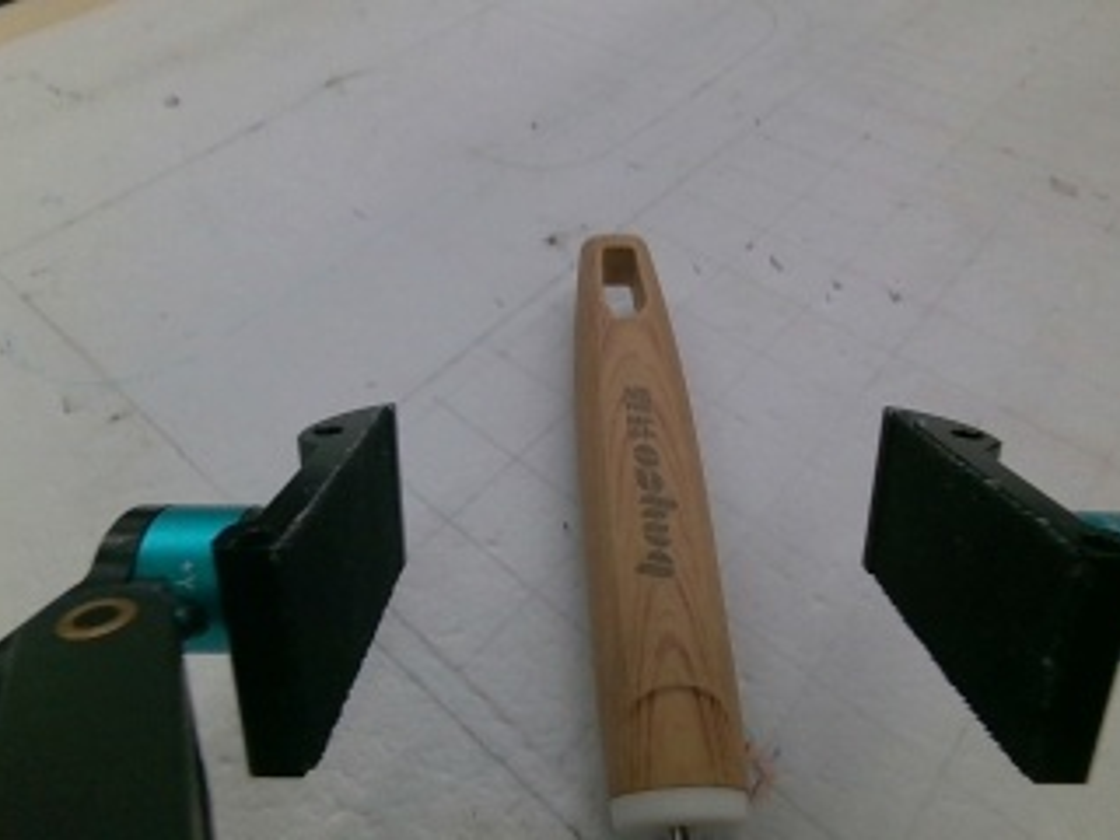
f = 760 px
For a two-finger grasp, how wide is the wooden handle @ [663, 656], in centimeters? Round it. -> Roughly 2 cm
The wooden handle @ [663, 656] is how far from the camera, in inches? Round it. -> Roughly 5 in
